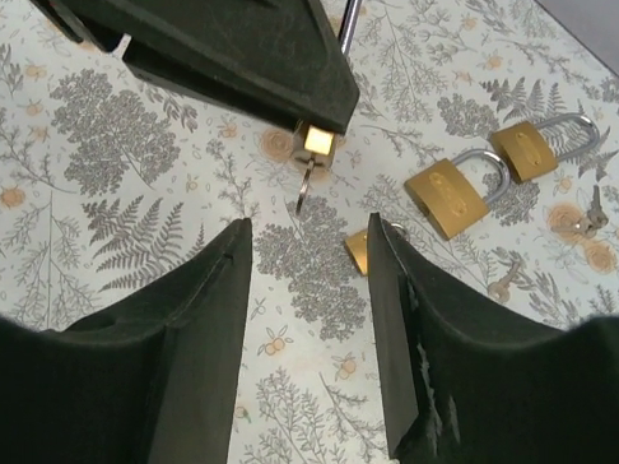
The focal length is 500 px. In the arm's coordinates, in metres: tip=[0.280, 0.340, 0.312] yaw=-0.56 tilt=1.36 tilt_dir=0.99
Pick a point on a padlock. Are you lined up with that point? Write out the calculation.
Padlock: at (520, 143)
Where the gripper would land if it went straight down: (290, 356)
Offset right in the picture ≈ 0.223 m
Offset up in the picture ≈ 0.198 m
Picture right, in the arm's axes = (cos(yaw), sin(yaw)) = (cos(-0.56), sin(-0.56)) = (0.847, -0.531)
Picture up, in the arm's axes = (-sin(yaw), cos(yaw)) = (0.531, 0.847)
Move = offset right * picture right + offset up * picture up = 0.223 * (0.847, -0.531) + 0.198 * (0.531, 0.847) = (0.294, 0.049) m
Target = tip + move = (0.280, 0.340) + (0.294, 0.049) = (0.574, 0.389) m
Distance to move = sqrt(0.294^2 + 0.049^2) = 0.298 m
Lined up (within 0.02 m)? 0.298 >= 0.02, so no
